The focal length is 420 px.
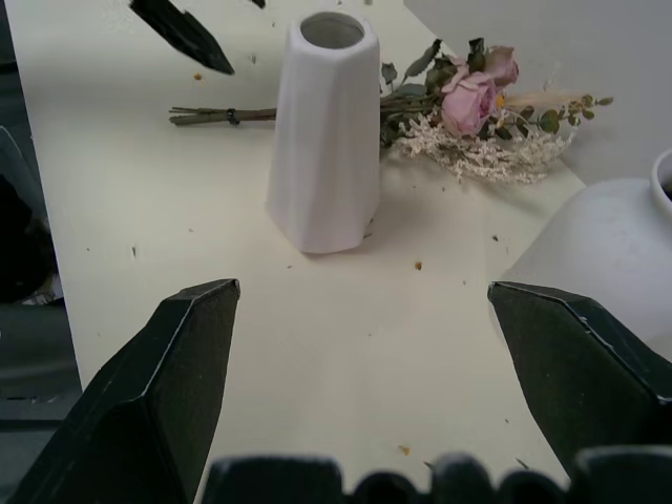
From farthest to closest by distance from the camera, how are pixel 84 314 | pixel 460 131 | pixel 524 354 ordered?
1. pixel 460 131
2. pixel 84 314
3. pixel 524 354

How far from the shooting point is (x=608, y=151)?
14.83 inches

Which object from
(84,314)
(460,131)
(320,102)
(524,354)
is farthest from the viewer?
(460,131)

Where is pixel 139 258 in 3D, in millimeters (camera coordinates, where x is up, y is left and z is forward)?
(-6, 132, 284)

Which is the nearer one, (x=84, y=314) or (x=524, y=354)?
(x=524, y=354)

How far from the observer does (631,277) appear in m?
0.182

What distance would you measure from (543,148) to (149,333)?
0.377 meters

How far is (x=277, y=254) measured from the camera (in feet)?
0.974

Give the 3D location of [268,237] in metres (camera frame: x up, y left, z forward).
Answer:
(0.009, 0.046, 0.304)

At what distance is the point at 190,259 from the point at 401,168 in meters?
0.187

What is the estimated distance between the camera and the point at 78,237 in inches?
11.33

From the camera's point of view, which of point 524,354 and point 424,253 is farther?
point 424,253

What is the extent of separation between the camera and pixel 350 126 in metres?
0.212

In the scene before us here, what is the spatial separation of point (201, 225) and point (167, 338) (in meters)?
0.249

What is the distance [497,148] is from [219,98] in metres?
0.245

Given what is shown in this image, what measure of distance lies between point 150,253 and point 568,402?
273mm

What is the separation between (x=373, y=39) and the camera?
19.1cm

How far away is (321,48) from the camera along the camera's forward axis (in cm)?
18.7

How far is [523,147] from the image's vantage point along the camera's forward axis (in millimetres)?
360

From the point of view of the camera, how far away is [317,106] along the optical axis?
0.668 feet

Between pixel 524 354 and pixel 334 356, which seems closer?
pixel 524 354

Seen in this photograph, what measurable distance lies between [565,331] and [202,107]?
0.346 m

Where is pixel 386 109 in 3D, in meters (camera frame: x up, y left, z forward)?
(0.117, -0.046, 0.344)
